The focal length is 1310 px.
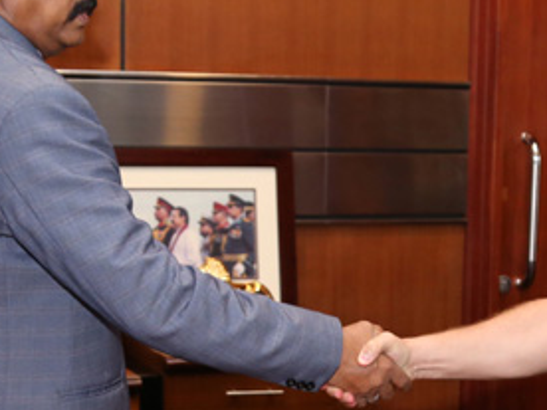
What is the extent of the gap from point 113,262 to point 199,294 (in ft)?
0.73

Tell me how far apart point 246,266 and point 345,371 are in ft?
4.62

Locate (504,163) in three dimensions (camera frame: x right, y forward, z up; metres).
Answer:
(0.75, 4.24, 0.14)

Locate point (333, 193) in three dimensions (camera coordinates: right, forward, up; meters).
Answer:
(0.19, 4.12, 0.04)

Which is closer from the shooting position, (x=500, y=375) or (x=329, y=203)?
(x=500, y=375)

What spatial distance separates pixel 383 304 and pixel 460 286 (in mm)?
281

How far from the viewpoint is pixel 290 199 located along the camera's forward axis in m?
4.01

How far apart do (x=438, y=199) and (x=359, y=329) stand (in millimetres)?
1648

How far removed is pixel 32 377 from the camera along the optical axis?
2.22 metres

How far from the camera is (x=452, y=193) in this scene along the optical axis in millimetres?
4231

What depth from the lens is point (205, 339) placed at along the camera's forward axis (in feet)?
7.77

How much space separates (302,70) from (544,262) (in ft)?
3.40

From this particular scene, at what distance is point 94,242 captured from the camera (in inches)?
86.1

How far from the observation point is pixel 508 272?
4.28 m

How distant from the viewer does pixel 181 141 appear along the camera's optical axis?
13.1ft

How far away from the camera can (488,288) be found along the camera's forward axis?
167 inches

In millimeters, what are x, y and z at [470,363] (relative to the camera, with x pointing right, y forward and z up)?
(385, 2528, -310)

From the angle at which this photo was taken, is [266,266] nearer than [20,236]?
No

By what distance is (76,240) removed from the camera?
217cm

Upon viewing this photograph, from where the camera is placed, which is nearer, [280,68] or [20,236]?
[20,236]

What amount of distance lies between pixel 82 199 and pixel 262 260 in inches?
71.2
